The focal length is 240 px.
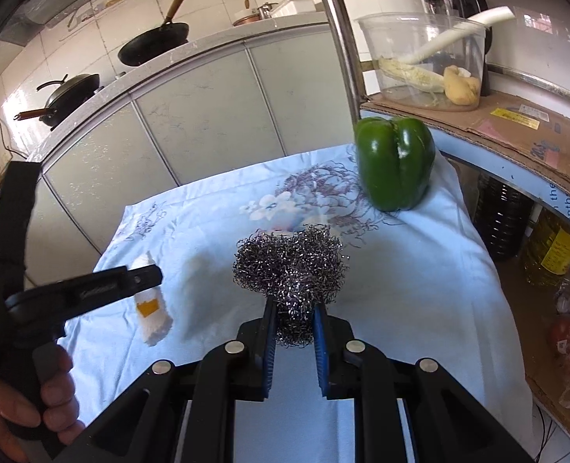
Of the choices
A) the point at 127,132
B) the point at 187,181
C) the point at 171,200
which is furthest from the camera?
the point at 187,181

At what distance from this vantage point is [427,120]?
266 mm

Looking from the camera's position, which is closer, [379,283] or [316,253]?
[316,253]

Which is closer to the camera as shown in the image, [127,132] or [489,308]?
[489,308]

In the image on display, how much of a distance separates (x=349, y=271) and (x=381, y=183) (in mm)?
80

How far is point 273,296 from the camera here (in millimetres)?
114

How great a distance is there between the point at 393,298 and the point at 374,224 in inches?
3.11

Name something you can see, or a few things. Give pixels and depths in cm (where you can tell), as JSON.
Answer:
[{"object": "cardboard-covered shelf", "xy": [528, 138]}, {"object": "green bell pepper", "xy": [395, 163], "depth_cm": 17.5}, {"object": "steel wool scrubber", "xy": [291, 265], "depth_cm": 12.8}, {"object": "clear container", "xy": [426, 60]}]

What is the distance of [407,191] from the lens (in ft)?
0.608

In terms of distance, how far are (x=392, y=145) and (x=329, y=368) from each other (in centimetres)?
16.9

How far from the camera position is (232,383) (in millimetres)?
63

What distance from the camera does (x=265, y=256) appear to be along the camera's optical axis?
0.140m

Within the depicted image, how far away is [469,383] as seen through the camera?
3.41 inches

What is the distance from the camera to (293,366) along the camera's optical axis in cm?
14.0

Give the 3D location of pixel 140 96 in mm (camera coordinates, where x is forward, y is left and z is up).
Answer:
(541, 436, 407)

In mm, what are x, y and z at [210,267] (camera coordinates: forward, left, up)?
(236, 77, -36)

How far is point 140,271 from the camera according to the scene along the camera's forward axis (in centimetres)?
16.9

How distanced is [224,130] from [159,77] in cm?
29.2
